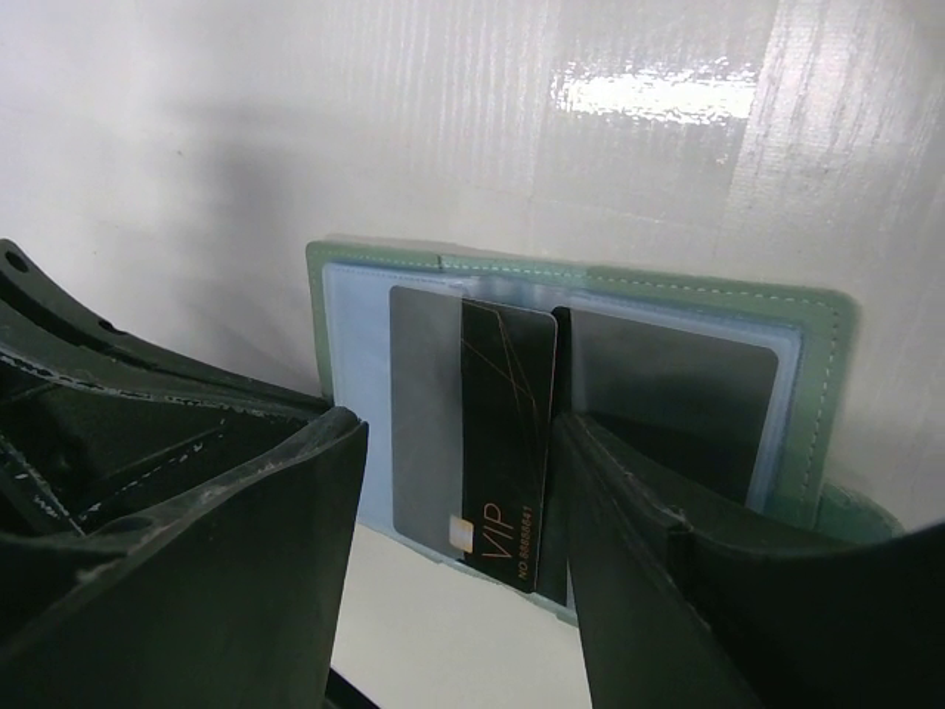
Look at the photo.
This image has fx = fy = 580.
- Is the fingertip distance to the thin dark credit card seen at (510,343) shorter than 5.2 cm?
A: Yes
B: No
- A: Yes
